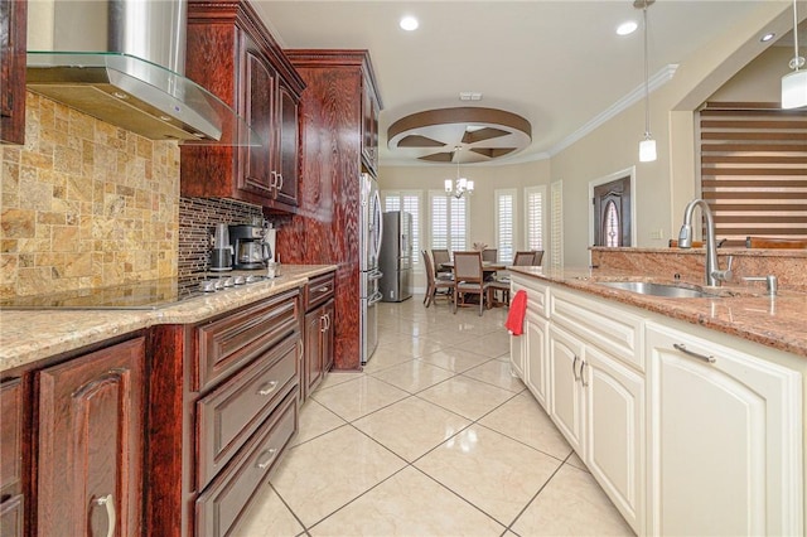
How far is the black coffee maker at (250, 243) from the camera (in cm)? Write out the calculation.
Opposite edges: (250, 224), (250, 269)
Real size ≈ 30.8 cm
Size in pixels = 269 − 224 = 45 px
Focal length ≈ 330 px
Distance from the camera = focal length × real size / size in pixels = 330 × 30.8 / 45 = 225.9 cm
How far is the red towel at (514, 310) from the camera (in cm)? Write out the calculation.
Opposite edges: (519, 289), (513, 335)
Real size ≈ 31.9 cm
Size in pixels = √((519 − 513)² + (335 − 289)²) = 46 px
Distance from the camera = focal length × real size / size in pixels = 330 × 31.9 / 46 = 228.8 cm
